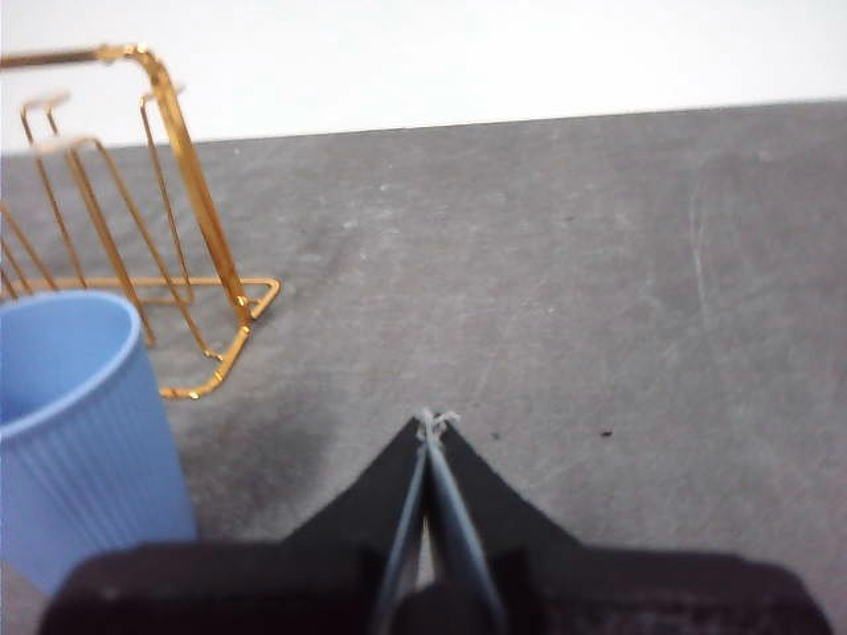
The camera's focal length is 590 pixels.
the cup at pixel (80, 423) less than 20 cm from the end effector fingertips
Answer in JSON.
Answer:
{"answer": true}
